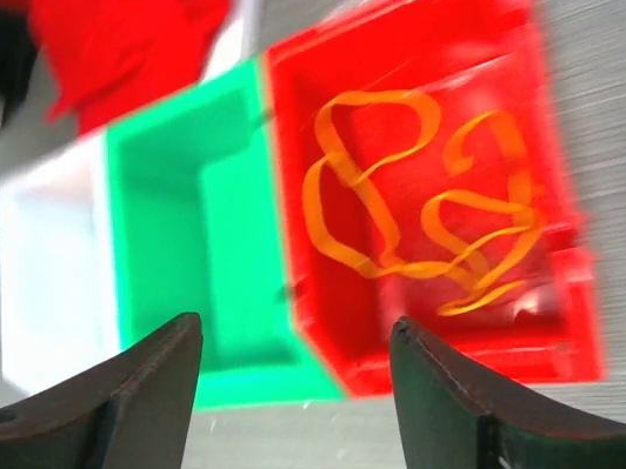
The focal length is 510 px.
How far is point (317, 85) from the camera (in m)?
0.268
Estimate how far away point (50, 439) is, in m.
0.063
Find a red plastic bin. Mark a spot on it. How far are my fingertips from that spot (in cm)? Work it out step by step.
Where the fingertips would meet: pixel (291, 326), depth ≈ 14.9 cm
Red plastic bin: pixel (441, 40), depth ≈ 24.4 cm
Forward = object depth - fingertip depth = 24.4 - 14.9 = 9.5 cm
Right of the fingertips ≈ 7.0 cm
Down from the fingertips ≈ -12.6 cm
Total distance = √(forward² + right² + down²) = √(9.5² + 7.0² + (-12.6)²) = 17.3 cm
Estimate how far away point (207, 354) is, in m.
0.346
